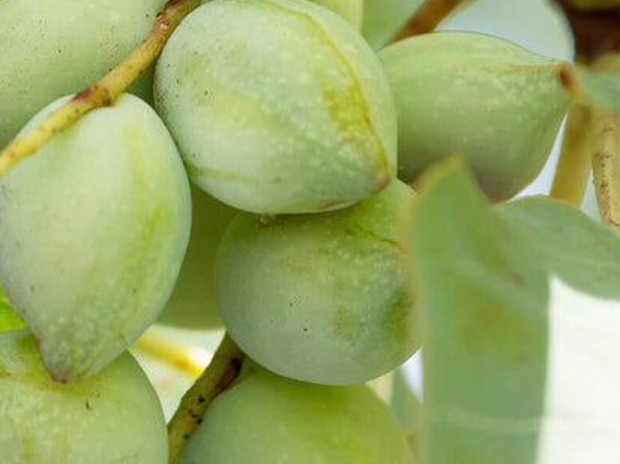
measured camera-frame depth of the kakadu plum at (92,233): 162 mm
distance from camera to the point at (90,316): 163 mm
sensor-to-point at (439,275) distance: 154 mm
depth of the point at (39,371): 170 mm
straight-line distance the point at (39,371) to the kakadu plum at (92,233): 13 mm
